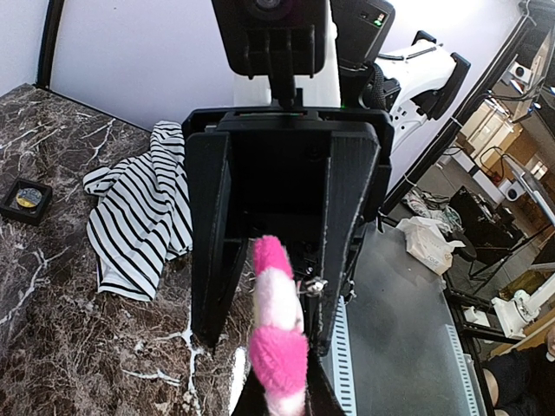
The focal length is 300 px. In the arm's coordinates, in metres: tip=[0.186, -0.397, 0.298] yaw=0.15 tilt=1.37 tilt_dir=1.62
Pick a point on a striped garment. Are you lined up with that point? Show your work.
Striped garment: pixel (140, 229)
Going straight down, the gripper lands: below the image
Error right in the image ≈ -0.110 m
Error up in the image ≈ 0.263 m
Image right, in the arm's axes = (cos(yaw), sin(yaw)) = (cos(0.15), sin(0.15)) = (0.989, 0.149)
Image up, in the arm's axes = (-sin(yaw), cos(yaw)) = (-0.149, 0.989)
Move = error right · image right + error up · image up = -0.110 · (0.989, 0.149) + 0.263 · (-0.149, 0.989) = (-0.148, 0.244) m
Goal = tip + move = (0.186, -0.397) + (-0.148, 0.244) = (0.038, -0.153) m
Length of the move = √((-0.148)² + 0.244²) = 0.285 m
Lined up (within 0.02 m)? 0.285 ≥ 0.02, so no
